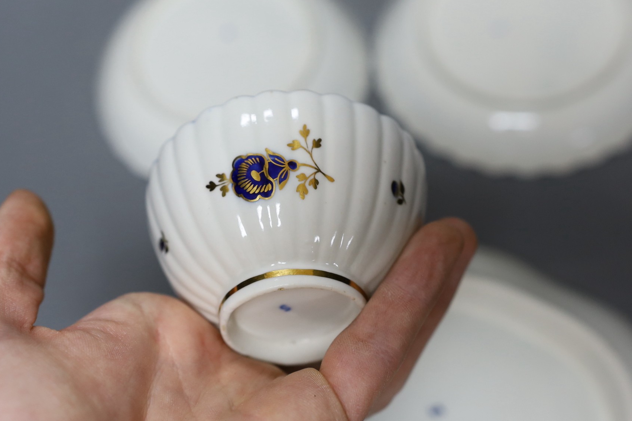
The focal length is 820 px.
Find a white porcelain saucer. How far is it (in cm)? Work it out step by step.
Position in the image: (220, 51)
Endpoints: (95, 94), (343, 13)
Size in the image = sqrt((343 - 95)^2 + (94 - 13)^2) = 261 px
Actual size: about 12.4 cm
Depth = focal length * actual size / size in the image = 820 * 12.4 / 261 = 39.0 cm
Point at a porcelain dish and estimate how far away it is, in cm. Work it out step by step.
Position in the image: (284, 215)
Endpoints: (187, 300), (394, 121)
Size in the image = sqrt((394 - 187)^2 + (300 - 121)^2) = 274 px
Actual size: about 8.2 cm
Depth = focal length * actual size / size in the image = 820 * 8.2 / 274 = 24.5 cm
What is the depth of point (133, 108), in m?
0.384
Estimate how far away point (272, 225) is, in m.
0.238
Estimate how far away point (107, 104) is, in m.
0.403
